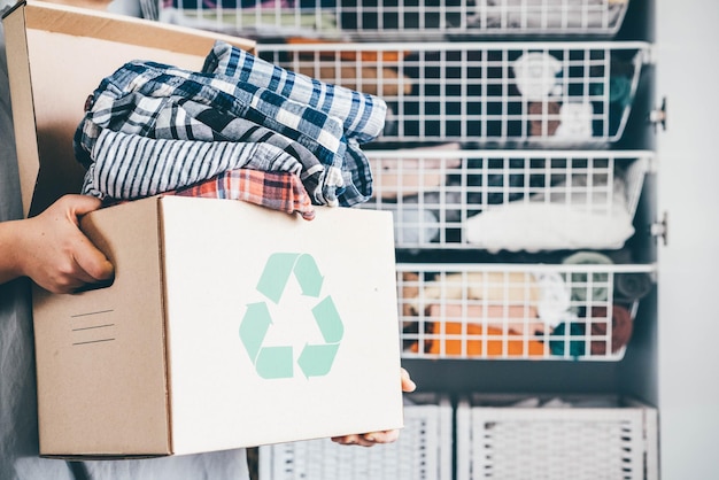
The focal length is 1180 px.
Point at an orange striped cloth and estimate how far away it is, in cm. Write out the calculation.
Pixel: (255, 190)
Opposite edges: (165, 192), (309, 196)
Size in pixels = sqrt((309 - 165)**2 + (196 - 192)**2) = 144 px
Actual size ~ 13.7 cm
Distance from the camera = focal length * actual size / size in pixels = 1180 * 13.7 / 144 = 112.3 cm
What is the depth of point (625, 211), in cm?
164.0
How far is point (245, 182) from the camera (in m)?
1.121
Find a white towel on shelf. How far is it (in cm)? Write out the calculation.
Pixel: (556, 221)
Opposite edges: (465, 232), (628, 211)
Size in pixels = sqrt((628 - 465)**2 + (232 - 211)**2) = 164 px
Actual size ~ 22.9 cm
Distance from the camera = focal length * actual size / size in pixels = 1180 * 22.9 / 164 = 164.8 cm
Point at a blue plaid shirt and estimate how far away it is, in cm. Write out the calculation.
Pixel: (236, 102)
Opposite edges: (100, 86), (366, 160)
Size in pixels = sqrt((366 - 100)**2 + (160 - 86)**2) = 276 px
Actual size ~ 27.0 cm
Distance from the camera = focal length * actual size / size in pixels = 1180 * 27.0 / 276 = 115.4 cm
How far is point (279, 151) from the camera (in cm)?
112.5
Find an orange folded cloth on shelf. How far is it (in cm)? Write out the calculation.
Pixel: (481, 334)
Opposite edges: (412, 345), (543, 345)
Size in pixels = 543 - 412 = 131 px
Actual size ~ 18.4 cm
Distance from the camera = focal length * actual size / size in pixels = 1180 * 18.4 / 131 = 165.7 cm
